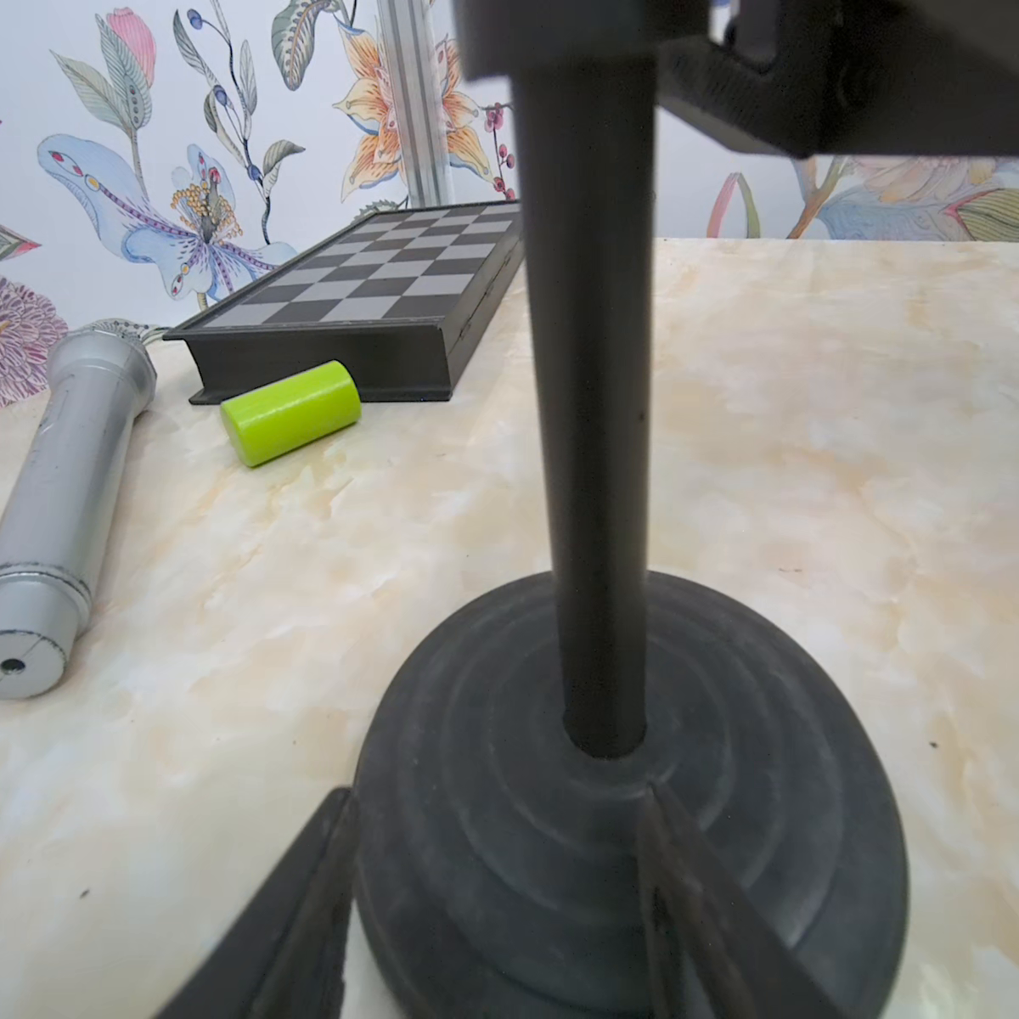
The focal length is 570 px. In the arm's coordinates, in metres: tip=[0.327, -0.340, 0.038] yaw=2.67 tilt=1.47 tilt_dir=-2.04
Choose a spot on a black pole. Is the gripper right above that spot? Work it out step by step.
Black pole: at (586, 108)
Where the gripper would land: (506, 840)
Error right in the image ≈ 0.019 m
Error up in the image ≈ 0.014 m
Image right, in the arm's axes = (cos(yaw), sin(yaw)) = (cos(2.67), sin(2.67)) = (-0.891, 0.454)
Image up, in the arm's axes = (-sin(yaw), cos(yaw)) = (-0.454, -0.891)
Move = error right × image right + error up × image up = 0.019 × (-0.891, 0.454) + 0.014 × (-0.454, -0.891) = (-0.023, -0.004) m
Goal = tip + move = (0.327, -0.340) + (-0.023, -0.004) = (0.304, -0.344) m
Distance to move = √((-0.023)² + (-0.004)²) = 0.023 m
Lined up (within 0.02 m)? 0.023 ≥ 0.02, so no
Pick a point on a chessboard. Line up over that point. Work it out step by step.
Chessboard: at (387, 299)
Where the gripper would land: (506, 840)
Error right in the image ≈ -0.062 m
Error up in the image ≈ 0.276 m
Image right, in the arm's axes = (cos(yaw), sin(yaw)) = (cos(2.67), sin(2.67)) = (-0.891, 0.454)
Image up, in the arm's axes = (-sin(yaw), cos(yaw)) = (-0.454, -0.891)
Move = error right × image right + error up × image up = -0.062 × (-0.891, 0.454) + 0.276 × (-0.454, -0.891) = (-0.070, -0.274) m
Goal = tip + move = (0.327, -0.340) + (-0.070, -0.274) = (0.257, -0.614) m
Distance to move = √((-0.070)² + (-0.274)²) = 0.283 m
Lined up before moving (within 0.02 m)? 0.283 ≥ 0.02, so no
